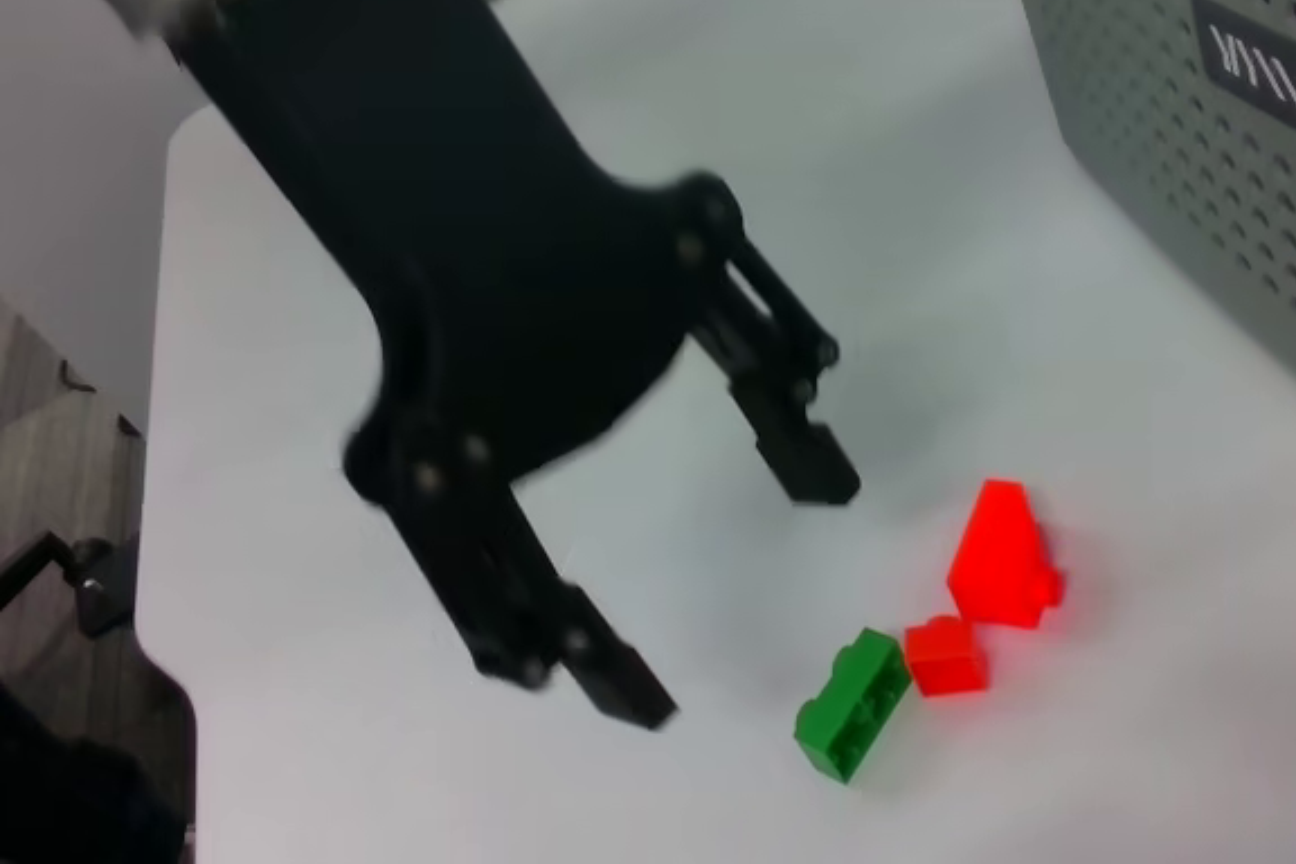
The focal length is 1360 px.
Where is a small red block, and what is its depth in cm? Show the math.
Location: (946, 653)
Edges: (905, 661), (983, 650)
Apparent size = sqrt((983 - 905)**2 + (661 - 650)**2) = 79 px
Real size ~ 1.7 cm
Depth = focal length * real size / apparent size = 1360 * 1.7 / 79 = 29.3 cm
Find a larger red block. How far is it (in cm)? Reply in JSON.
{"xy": [1002, 556], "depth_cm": 31.2}
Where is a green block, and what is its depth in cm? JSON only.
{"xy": [853, 703], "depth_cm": 30.1}
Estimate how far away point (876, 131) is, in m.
0.48
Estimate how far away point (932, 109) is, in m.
0.47
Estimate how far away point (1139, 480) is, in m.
0.33
